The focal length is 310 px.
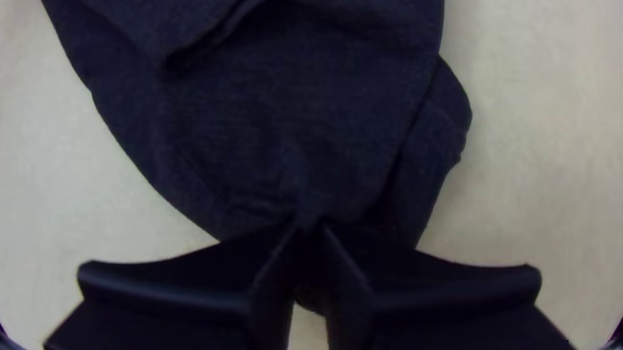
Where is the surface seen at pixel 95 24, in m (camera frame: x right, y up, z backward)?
(-0.120, 0.079, -0.122)

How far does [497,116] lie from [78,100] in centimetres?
22.6

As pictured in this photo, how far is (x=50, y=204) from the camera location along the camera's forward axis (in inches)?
5.05

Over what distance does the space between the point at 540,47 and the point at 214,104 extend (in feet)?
0.602

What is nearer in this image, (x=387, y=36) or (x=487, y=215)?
(x=387, y=36)

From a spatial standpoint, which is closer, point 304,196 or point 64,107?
point 304,196

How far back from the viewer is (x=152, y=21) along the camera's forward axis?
110mm

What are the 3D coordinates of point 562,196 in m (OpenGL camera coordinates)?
(0.136, -0.016, -0.125)

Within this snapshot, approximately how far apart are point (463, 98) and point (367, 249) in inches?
3.02

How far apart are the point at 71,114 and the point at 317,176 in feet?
0.476

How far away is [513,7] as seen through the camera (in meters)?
0.137

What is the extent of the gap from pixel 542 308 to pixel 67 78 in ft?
0.992

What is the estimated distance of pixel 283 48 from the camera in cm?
11.4

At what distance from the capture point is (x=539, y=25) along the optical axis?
0.136 m

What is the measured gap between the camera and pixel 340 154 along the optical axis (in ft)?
0.352

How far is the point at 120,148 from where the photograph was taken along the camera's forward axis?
13.1cm

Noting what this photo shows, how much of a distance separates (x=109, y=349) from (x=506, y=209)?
0.154 m

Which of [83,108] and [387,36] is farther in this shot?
[83,108]

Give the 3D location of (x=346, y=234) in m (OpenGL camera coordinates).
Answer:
(0.009, -0.016, -0.081)

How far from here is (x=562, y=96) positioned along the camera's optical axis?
131 mm

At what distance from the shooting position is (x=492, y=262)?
0.123 meters
